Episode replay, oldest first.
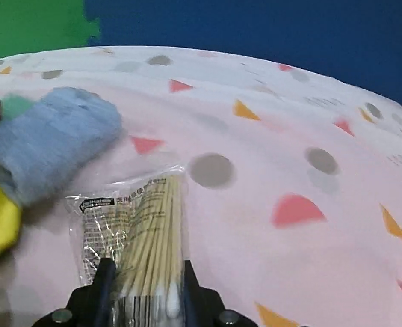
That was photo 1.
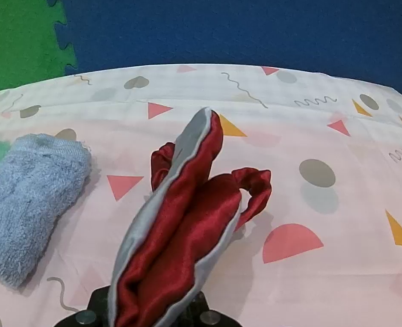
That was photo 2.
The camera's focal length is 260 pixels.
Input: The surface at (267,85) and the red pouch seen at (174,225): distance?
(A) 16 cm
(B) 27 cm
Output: (B)
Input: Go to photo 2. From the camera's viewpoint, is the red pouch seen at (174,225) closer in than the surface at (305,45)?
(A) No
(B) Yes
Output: (B)
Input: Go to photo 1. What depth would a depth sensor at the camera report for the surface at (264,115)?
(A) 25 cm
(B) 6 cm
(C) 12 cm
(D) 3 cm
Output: (A)
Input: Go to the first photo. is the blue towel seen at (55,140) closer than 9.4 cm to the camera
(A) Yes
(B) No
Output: (B)
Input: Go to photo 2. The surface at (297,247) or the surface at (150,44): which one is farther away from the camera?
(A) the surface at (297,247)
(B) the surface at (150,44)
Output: (B)
